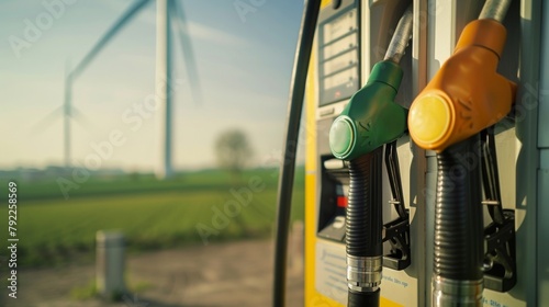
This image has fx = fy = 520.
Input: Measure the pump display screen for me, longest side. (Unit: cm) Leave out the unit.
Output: 20.8
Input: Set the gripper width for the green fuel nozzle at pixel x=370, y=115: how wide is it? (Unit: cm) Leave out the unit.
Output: 9.9
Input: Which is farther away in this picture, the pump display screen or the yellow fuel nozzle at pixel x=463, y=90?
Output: pump display screen
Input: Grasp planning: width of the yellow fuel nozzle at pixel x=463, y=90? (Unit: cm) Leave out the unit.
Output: 11.3
